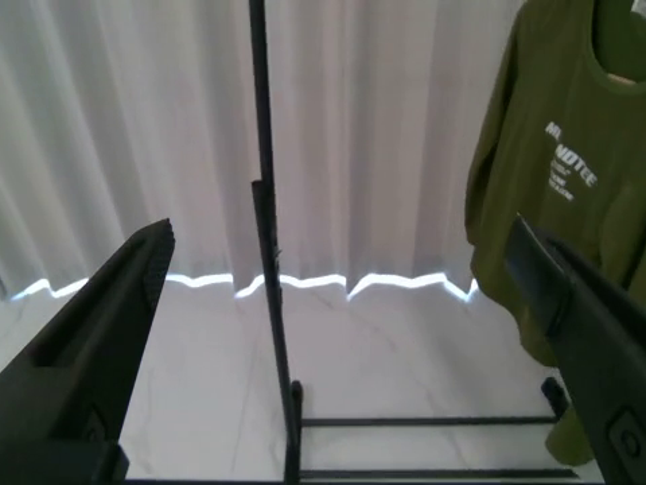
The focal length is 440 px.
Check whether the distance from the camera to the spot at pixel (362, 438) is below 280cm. yep
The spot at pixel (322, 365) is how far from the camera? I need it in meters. 1.343m
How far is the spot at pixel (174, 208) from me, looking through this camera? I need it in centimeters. 153.1cm
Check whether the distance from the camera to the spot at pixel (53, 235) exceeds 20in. yep
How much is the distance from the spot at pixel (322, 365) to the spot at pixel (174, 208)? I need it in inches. 29.4in
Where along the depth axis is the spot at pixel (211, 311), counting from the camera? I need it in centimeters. 154.3cm
